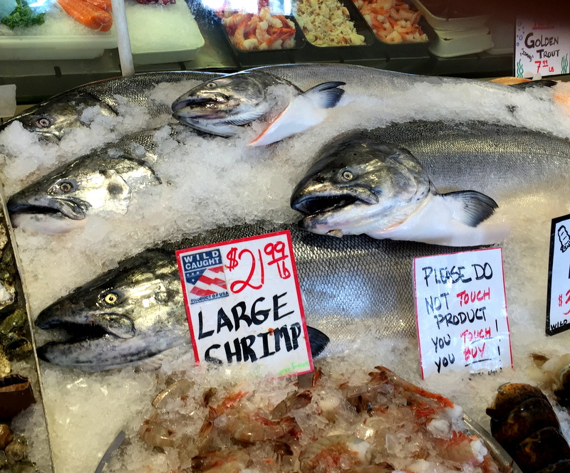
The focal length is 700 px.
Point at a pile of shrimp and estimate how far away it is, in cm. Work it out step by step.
Location: (258, 30)
Opposite edges: (221, 23), (294, 35)
Apparent span = √((294 − 221)² + (35 − 23)²) = 74 px
True span ≈ 15.4 cm
Distance from the camera = focal length × true span ÷ apparent span = 700 × 15.4 ÷ 74 = 145.7 cm
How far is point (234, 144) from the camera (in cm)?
106.5
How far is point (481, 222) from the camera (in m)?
1.004
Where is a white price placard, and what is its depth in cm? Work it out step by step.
Location: (246, 304)
Opposite edges: (210, 245), (288, 373)
Apparent span = √((288 − 210)² + (373 − 245)²) = 150 px
True span ≈ 19.6 cm
Distance from the camera = focal length × true span ÷ apparent span = 700 × 19.6 ÷ 150 = 91.5 cm
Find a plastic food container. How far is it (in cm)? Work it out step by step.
Location: (461, 42)
Opposite edges: (429, 46), (492, 38)
Apparent span = √((492 − 429)² + (46 − 38)²) = 64 px
True span ≈ 14.4 cm
Distance from the camera = focal length × true span ÷ apparent span = 700 × 14.4 ÷ 64 = 157.5 cm
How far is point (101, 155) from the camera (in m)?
1.009
